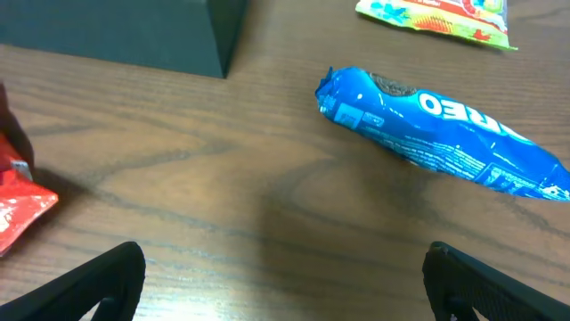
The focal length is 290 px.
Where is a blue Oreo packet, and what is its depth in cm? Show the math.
Position in the image: (426, 126)
Edges: (433, 170), (459, 102)
Apparent span = √((459 - 433)² + (170 - 102)²) = 73 px
Actual span ≈ 5.1 cm
Distance from the camera = focal length · actual span / apparent span = 290 · 5.1 / 73 = 20.3 cm
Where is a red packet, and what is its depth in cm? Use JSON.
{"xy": [27, 200], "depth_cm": 17.1}
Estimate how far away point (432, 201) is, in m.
0.212
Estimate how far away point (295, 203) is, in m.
0.208
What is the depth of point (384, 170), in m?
0.220
